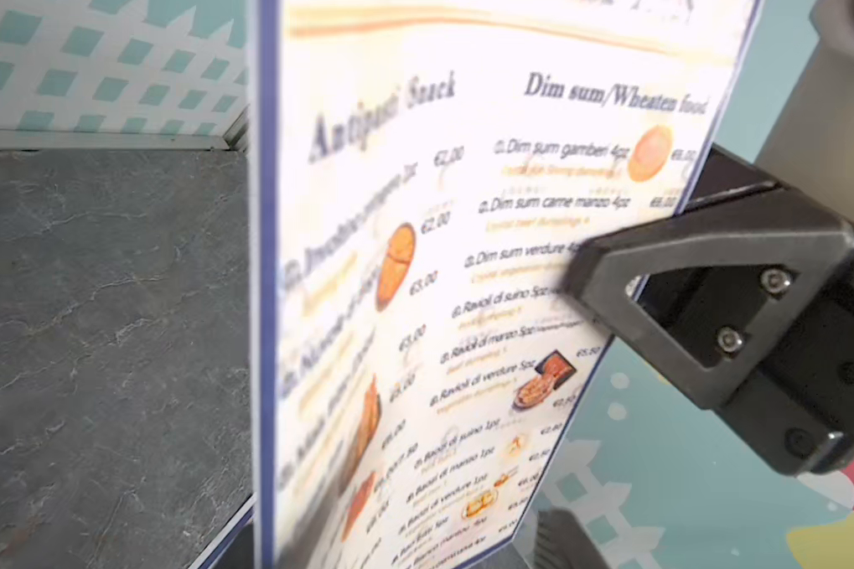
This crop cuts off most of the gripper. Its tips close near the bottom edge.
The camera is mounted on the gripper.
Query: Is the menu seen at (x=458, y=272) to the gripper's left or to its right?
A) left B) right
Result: B)
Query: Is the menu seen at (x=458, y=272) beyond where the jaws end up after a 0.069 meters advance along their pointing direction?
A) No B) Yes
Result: A)
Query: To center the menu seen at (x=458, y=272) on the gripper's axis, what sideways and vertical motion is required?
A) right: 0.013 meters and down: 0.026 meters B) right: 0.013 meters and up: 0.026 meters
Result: B)
